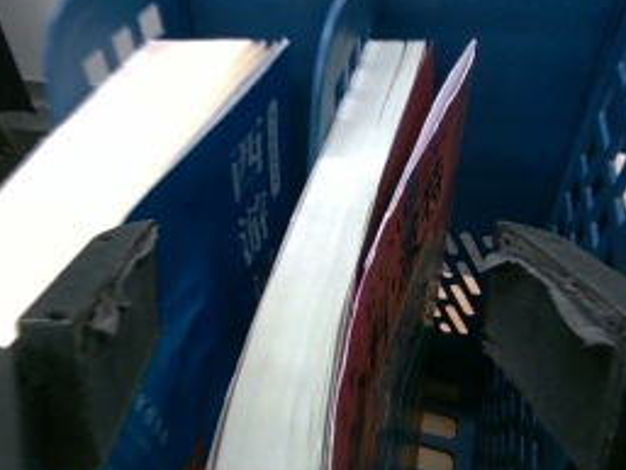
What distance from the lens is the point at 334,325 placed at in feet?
0.339

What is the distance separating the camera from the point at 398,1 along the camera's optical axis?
194mm

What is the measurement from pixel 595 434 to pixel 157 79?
15.7cm

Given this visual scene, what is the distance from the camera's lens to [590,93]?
19.7 centimetres

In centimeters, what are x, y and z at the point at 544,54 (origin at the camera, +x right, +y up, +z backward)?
(8.3, 6.5, -19.5)

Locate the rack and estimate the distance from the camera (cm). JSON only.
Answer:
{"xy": [520, 40], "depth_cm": 19.3}

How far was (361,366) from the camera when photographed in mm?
115

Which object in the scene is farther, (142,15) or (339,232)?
(142,15)

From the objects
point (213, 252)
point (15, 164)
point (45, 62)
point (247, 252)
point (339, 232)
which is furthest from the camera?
point (15, 164)

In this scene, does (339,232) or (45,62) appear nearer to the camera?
(339,232)

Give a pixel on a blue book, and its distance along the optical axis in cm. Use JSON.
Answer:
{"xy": [232, 208], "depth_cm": 18.5}

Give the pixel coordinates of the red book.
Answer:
[400,283]

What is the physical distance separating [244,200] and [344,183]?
7.0cm

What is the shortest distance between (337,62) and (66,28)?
83mm

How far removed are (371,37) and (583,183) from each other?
0.298ft

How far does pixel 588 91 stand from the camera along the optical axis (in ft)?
0.648

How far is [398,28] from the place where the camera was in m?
0.201

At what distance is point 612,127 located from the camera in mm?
171

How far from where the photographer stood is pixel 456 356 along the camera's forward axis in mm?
334

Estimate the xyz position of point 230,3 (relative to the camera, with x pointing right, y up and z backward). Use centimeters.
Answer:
(-3.4, 9.4, -21.1)
